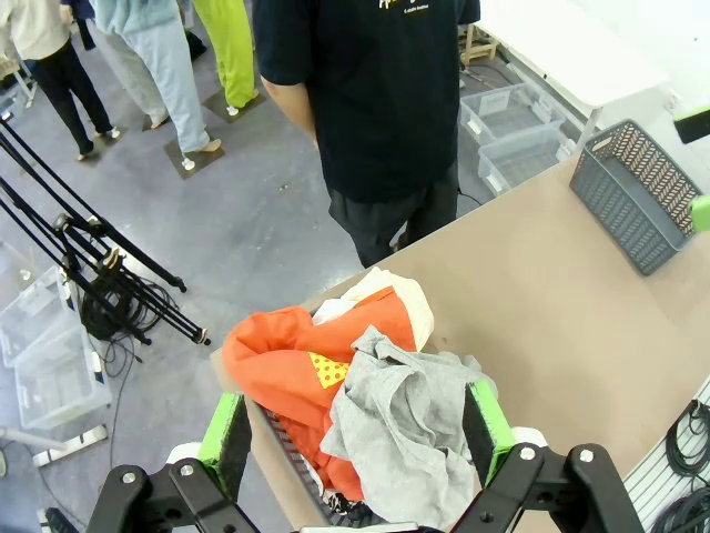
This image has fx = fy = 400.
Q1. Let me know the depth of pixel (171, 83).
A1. 1.6 m

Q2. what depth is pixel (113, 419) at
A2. 1.5 m

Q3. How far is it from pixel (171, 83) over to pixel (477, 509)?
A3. 2.0 m

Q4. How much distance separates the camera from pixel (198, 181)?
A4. 2.0 m

